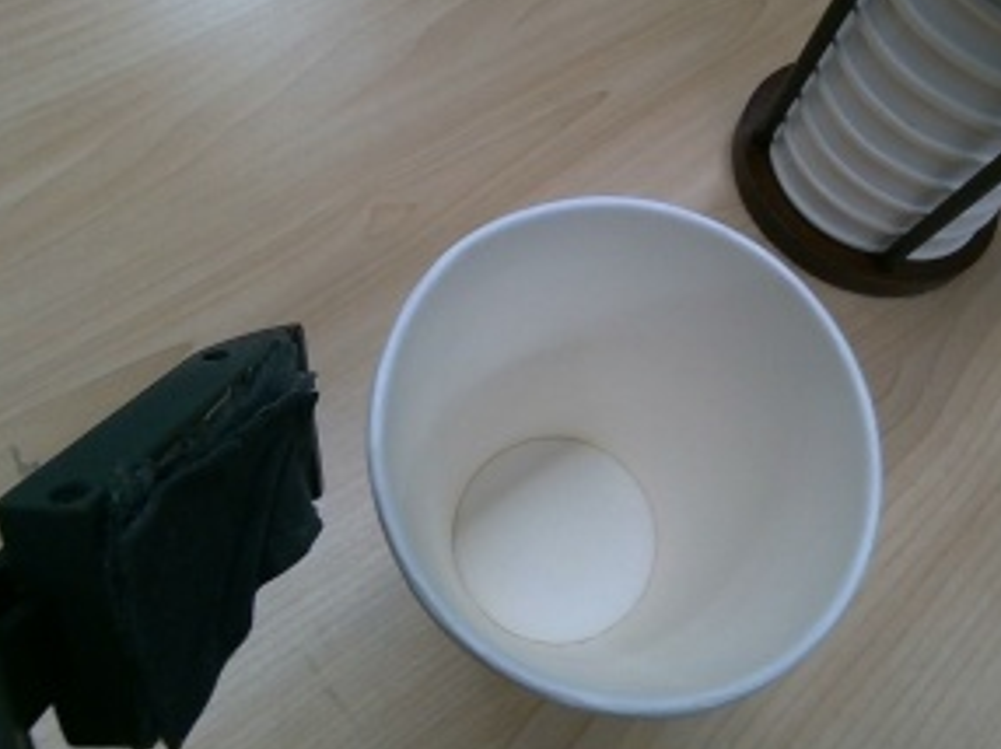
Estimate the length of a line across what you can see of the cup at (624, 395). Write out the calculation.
Actual span ≈ 8.7 cm
Edge pixels: (624, 197), (624, 712)
Span in pixels = 712 - 197 = 515 px
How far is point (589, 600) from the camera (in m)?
0.21
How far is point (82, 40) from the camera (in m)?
0.27
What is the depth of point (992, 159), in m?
0.22
